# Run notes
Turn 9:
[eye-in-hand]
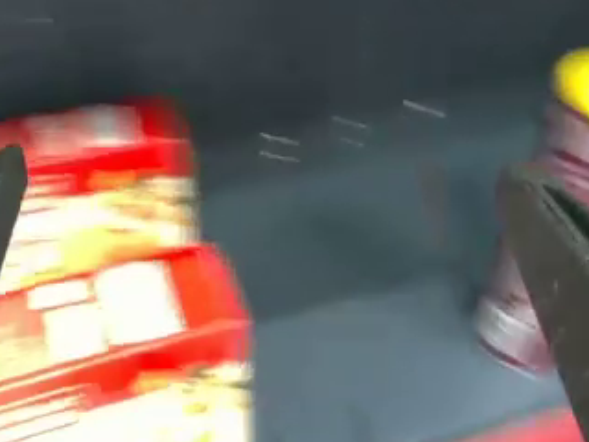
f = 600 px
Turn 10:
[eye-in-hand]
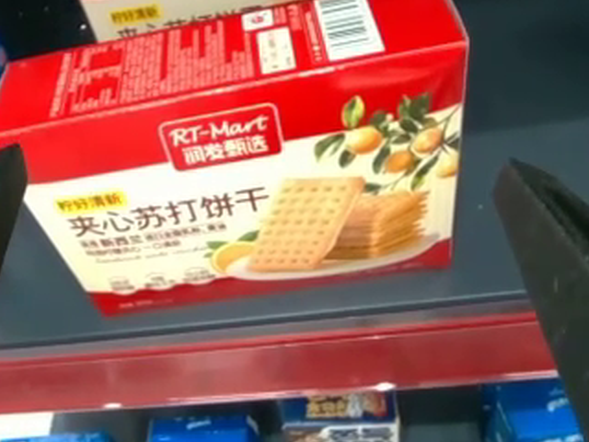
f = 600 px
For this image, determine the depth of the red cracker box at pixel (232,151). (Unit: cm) 25.7
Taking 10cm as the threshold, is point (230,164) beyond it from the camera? Yep
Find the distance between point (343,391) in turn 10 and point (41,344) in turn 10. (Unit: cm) 18.2
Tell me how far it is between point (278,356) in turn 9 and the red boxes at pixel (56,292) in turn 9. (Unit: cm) 20.7
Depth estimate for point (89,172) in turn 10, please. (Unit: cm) 25.8
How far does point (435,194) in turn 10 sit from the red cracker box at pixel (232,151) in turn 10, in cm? 10.3
